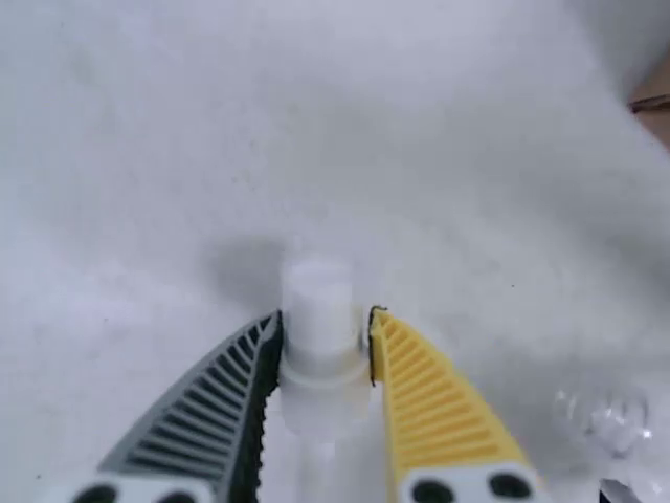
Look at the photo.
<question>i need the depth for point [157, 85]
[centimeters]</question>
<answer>Approximately 14.3 cm.</answer>
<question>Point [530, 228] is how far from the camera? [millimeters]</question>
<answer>Approximately 157 mm.</answer>
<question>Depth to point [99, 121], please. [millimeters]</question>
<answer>Approximately 144 mm.</answer>
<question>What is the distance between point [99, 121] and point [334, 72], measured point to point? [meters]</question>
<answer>Approximately 0.073 m.</answer>
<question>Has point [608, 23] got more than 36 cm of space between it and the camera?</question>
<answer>No.</answer>
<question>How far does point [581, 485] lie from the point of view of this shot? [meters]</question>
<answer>Approximately 0.181 m.</answer>
